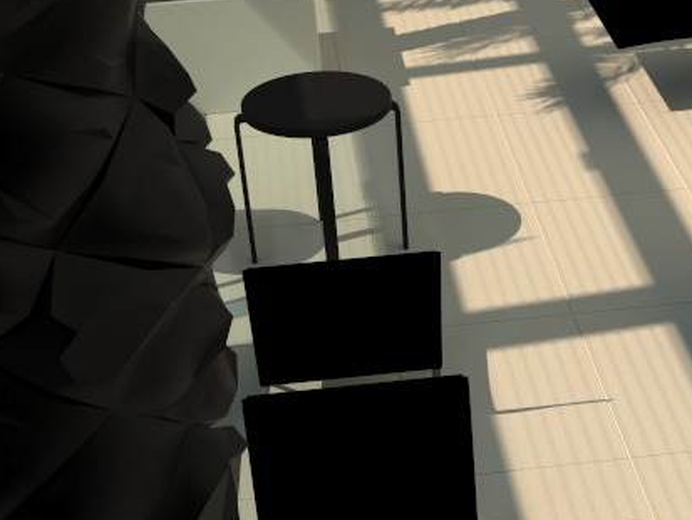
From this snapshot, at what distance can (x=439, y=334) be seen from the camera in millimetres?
5599

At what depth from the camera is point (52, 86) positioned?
1.65 feet

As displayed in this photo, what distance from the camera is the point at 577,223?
24.2 feet

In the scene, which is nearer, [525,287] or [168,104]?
[168,104]

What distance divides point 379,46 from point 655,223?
2.93 meters

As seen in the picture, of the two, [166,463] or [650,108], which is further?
[650,108]

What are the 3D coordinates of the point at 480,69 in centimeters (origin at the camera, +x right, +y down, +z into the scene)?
(82, -113, 924)

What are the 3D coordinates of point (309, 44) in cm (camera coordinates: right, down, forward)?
(-20, -119, 875)

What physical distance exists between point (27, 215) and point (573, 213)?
7095mm

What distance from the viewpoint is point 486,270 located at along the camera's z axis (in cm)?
702

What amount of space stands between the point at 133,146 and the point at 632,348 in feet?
19.5

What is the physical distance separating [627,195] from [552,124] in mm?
973

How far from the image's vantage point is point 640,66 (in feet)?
30.0

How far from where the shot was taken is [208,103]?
29.1 ft

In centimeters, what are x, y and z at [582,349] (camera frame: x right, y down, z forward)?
(102, 38, 634)

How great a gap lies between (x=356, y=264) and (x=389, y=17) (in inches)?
199

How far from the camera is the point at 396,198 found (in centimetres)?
776

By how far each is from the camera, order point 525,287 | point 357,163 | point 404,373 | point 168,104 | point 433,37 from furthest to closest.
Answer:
point 433,37, point 357,163, point 525,287, point 404,373, point 168,104

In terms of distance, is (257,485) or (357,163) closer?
(257,485)

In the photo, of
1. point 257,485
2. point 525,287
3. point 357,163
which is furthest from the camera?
point 357,163

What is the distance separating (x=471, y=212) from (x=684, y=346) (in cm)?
162

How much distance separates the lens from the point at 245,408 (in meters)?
4.57

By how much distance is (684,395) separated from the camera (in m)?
5.96
